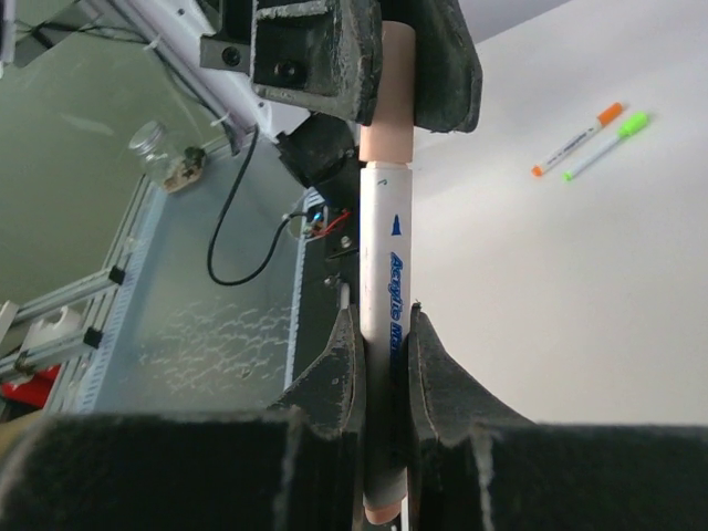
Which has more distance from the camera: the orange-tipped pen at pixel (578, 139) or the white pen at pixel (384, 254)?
orange-tipped pen
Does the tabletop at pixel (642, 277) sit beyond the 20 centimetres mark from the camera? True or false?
True
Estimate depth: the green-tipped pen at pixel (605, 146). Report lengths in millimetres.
488
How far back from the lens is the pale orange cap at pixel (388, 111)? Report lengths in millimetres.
106
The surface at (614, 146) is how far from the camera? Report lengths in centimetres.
48.7
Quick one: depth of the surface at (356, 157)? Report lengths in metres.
0.626
